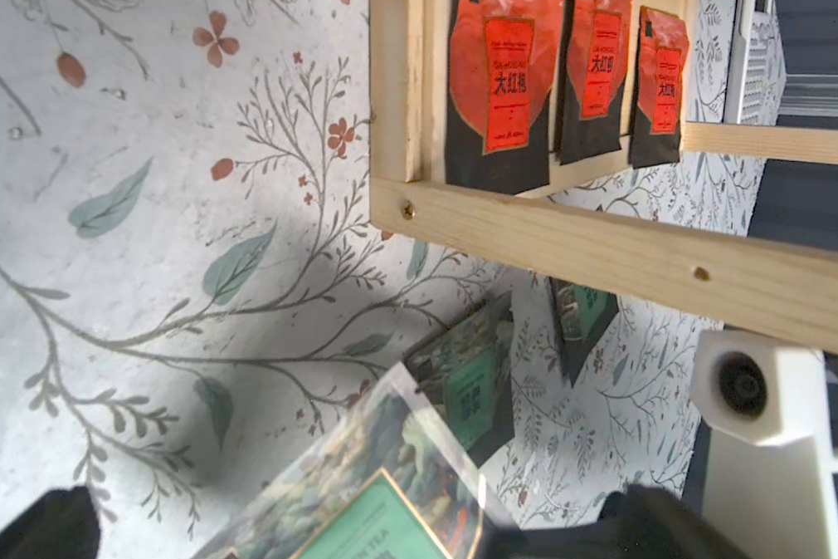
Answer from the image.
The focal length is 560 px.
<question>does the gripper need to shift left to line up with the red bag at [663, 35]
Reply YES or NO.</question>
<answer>NO</answer>
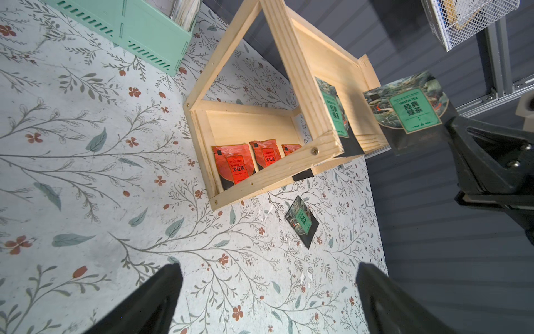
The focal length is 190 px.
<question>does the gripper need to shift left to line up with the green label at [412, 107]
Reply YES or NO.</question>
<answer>NO</answer>
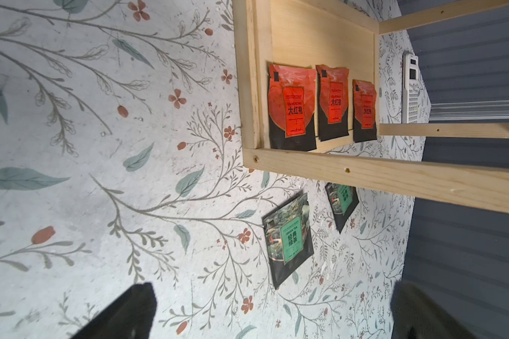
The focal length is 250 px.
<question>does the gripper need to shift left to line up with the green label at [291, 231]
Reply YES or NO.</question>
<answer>NO</answer>
